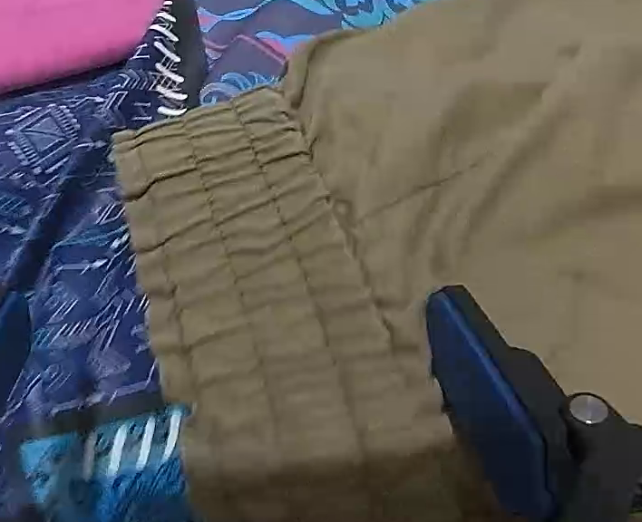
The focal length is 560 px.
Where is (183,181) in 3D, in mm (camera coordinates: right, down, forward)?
(-35, -20, 140)

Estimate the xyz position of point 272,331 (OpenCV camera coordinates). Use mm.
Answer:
(-10, 16, 122)

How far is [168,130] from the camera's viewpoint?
0.152 meters

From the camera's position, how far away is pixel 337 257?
130 mm

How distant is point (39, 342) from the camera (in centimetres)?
17.9

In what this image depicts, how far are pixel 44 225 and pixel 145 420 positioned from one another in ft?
0.289

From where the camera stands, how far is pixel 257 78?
218 mm

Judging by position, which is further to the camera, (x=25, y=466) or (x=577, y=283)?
(x=25, y=466)

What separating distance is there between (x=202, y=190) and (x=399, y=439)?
0.255 feet

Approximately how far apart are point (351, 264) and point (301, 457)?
0.148ft

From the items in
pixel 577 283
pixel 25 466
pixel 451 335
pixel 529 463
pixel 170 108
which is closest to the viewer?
pixel 529 463

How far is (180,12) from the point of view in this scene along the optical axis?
0.776 ft

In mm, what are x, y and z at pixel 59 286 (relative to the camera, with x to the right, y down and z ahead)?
(-95, 12, 190)

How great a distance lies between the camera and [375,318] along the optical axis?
0.123 metres

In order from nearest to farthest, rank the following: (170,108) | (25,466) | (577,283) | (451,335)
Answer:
1. (451,335)
2. (577,283)
3. (25,466)
4. (170,108)

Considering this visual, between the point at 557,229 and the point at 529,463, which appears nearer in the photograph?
the point at 529,463

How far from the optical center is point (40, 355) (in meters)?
0.177

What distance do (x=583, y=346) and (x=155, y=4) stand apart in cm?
24.7

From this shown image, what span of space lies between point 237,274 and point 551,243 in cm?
8.3

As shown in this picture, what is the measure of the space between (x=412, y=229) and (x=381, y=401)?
0.045m

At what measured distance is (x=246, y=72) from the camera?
0.219 meters

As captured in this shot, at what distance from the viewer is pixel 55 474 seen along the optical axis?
16.0 cm
